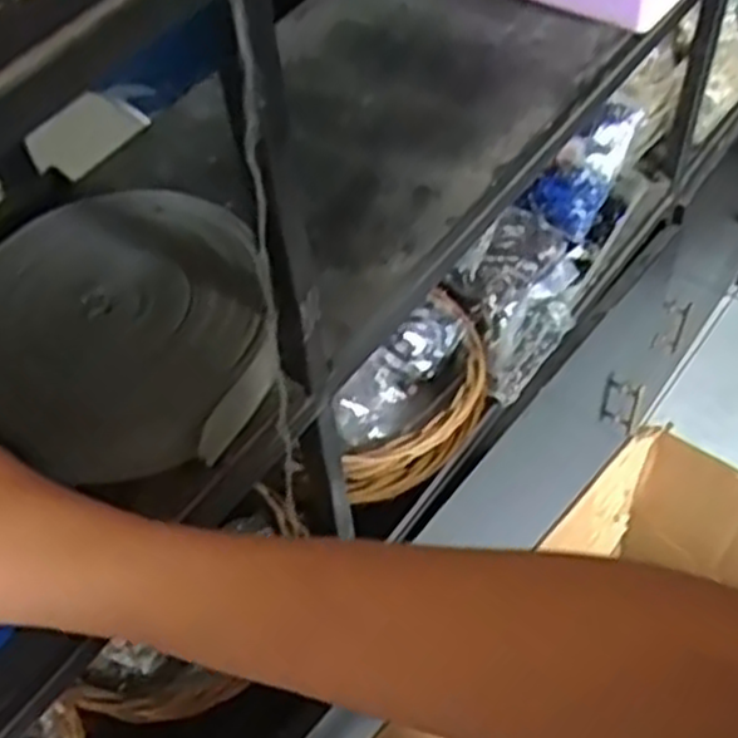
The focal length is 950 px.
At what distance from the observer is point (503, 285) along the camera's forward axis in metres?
0.769

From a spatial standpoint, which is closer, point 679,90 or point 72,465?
point 72,465

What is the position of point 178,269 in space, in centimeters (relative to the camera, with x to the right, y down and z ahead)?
(-10.5, -5.4, 53.5)

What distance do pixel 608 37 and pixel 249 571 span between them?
1.840ft

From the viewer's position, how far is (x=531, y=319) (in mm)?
827

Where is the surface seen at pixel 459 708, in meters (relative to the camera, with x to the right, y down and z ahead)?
(0.029, 0.109, 0.298)

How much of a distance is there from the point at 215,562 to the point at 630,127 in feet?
2.331

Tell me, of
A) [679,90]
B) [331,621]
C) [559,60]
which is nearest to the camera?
[331,621]

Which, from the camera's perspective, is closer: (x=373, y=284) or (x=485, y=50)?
(x=373, y=284)

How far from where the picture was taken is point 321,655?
294mm

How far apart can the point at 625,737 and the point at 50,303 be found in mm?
377

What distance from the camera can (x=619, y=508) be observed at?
68.3 cm

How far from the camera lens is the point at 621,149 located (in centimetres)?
88.0

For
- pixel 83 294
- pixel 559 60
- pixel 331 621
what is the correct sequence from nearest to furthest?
1. pixel 331 621
2. pixel 83 294
3. pixel 559 60

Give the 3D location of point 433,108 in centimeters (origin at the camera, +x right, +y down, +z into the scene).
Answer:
(4.5, -17.8, 67.4)

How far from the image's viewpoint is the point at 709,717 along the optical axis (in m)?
0.286

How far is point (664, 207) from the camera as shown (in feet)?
3.444

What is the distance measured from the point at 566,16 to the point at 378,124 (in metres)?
0.179

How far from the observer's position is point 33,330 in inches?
20.28

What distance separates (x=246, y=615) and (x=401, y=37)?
55.4 cm

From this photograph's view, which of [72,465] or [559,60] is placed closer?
[72,465]

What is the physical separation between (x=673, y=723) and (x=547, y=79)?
51.2 centimetres

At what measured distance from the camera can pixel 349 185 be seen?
2.020 feet
